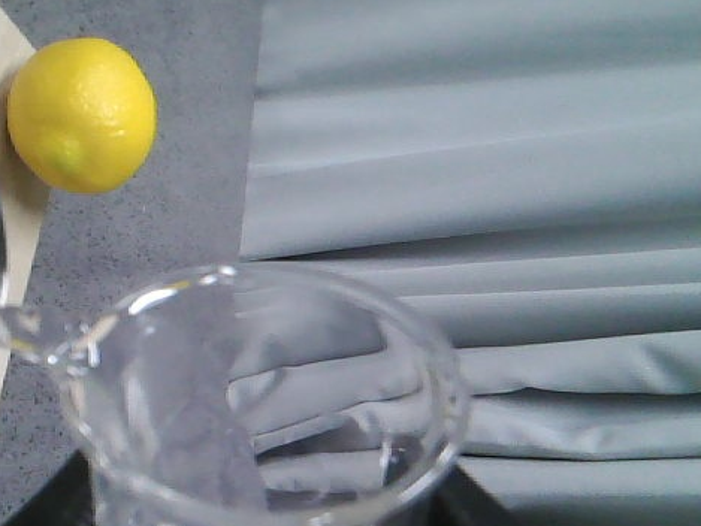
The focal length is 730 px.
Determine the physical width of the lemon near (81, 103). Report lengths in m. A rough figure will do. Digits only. 0.06
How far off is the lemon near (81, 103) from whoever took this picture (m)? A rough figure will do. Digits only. 0.30
